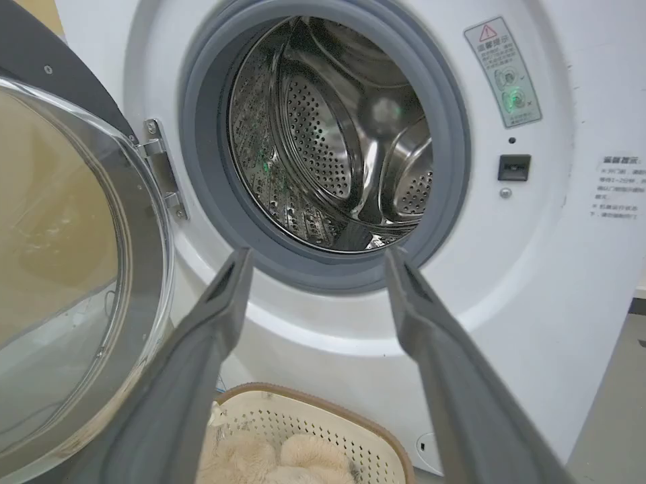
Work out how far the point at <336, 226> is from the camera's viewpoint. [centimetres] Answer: The camera is 74.1 centimetres from the point at <336, 226>.
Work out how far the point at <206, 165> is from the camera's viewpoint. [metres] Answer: Its depth is about 0.428 metres.
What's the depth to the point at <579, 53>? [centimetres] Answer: Estimated at 20.8 centimetres.
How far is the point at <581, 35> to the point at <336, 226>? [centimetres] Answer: Estimated: 56.2 centimetres.
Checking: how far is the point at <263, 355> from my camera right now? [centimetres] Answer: Depth: 51.9 centimetres.
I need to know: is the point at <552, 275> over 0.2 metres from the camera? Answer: yep
